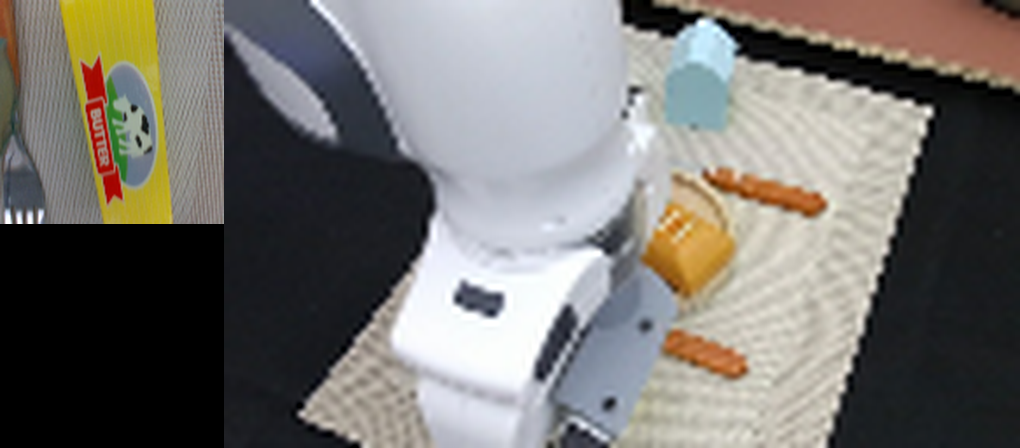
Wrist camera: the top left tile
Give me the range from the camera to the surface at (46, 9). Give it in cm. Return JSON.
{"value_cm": 11.9}

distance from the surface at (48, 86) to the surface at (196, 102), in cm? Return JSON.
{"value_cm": 9.1}

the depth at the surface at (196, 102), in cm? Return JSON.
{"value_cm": 13.2}

